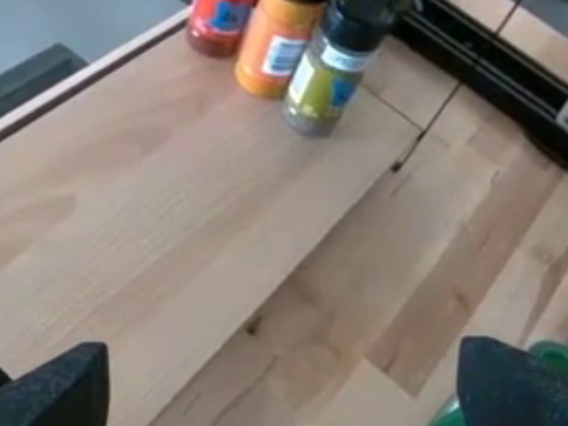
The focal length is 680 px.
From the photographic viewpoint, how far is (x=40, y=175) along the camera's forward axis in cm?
42.3

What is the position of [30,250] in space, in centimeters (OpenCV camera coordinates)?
(-15.1, 2.2, 39.0)

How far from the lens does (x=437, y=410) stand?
47.1cm

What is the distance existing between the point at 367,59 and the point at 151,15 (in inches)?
57.54

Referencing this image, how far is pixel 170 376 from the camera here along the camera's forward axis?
37.4 centimetres

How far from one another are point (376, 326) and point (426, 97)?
0.868 feet

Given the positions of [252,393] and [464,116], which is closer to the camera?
[252,393]

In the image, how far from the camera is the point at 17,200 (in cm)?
40.6

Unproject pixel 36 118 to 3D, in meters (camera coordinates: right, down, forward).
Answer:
(-0.180, -0.068, 0.480)

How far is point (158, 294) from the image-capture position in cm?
40.2

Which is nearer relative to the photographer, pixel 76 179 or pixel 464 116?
pixel 76 179

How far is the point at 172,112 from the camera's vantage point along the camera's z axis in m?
0.489

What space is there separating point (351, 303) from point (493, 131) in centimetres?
26.6

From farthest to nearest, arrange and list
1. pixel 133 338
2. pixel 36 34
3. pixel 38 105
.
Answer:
pixel 36 34
pixel 38 105
pixel 133 338

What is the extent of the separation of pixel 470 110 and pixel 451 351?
0.269 m

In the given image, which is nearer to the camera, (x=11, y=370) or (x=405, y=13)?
(x=11, y=370)

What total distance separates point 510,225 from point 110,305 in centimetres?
36.5

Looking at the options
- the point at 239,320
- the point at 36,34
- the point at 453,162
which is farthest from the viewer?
the point at 36,34

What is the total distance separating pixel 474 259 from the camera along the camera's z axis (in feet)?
1.853

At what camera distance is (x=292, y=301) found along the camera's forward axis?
48.5 centimetres

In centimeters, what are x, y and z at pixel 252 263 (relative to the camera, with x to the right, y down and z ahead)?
(-2.1, 3.3, 43.7)

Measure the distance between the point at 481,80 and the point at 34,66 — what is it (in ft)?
1.922

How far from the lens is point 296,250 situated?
0.454m
